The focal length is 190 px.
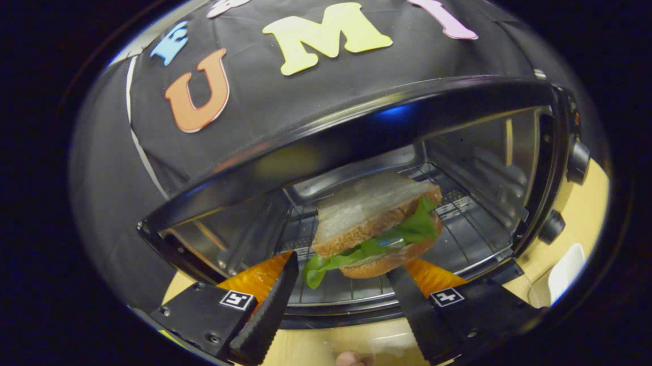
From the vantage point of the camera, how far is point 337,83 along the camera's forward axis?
446 millimetres

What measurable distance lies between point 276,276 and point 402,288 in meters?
0.085

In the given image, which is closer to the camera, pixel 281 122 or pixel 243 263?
pixel 243 263

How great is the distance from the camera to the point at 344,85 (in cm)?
44.8

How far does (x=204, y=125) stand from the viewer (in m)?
0.512

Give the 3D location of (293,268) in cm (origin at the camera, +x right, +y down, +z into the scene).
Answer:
(-2.7, 7.8, 13.2)

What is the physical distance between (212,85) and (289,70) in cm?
27.7

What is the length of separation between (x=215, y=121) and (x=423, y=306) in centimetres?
68.5

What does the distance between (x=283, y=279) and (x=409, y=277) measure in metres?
0.083

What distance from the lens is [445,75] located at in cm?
38.6

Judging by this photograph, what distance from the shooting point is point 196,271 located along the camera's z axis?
10.9 centimetres

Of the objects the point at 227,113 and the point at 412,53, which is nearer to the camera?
the point at 412,53

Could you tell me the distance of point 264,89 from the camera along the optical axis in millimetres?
454

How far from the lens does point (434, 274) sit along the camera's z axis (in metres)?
0.089

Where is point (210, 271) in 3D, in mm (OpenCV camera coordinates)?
(-107, 92, 123)

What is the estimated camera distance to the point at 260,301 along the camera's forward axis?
7.3cm

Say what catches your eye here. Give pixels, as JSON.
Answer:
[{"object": "white dish", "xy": [560, 269]}, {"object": "wire rack", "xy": [466, 240]}, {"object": "black electric oven", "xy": [365, 122]}]

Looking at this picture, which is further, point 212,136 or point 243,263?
point 212,136
